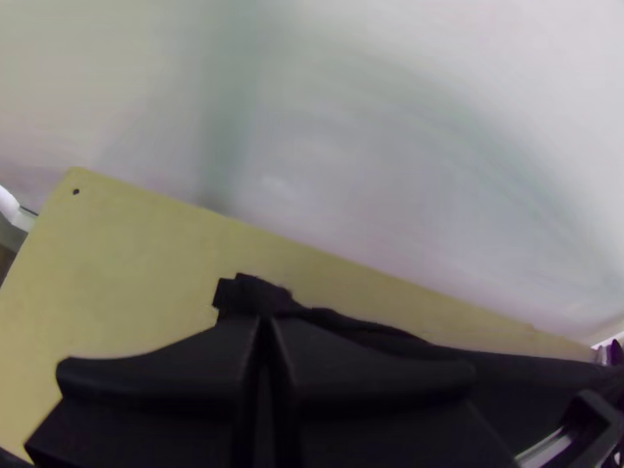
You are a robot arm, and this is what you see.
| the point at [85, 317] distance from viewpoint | 16.9 centimetres. |
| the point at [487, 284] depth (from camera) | 41.0 centimetres. |
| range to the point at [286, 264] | 24.9 centimetres. |
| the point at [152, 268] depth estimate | 20.8 centimetres. |
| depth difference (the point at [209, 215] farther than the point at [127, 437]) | 21.9 centimetres. |
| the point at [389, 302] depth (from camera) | 26.6 centimetres. |
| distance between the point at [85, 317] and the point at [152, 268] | 6.9 centimetres. |
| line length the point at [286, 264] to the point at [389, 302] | 10.2 centimetres. |
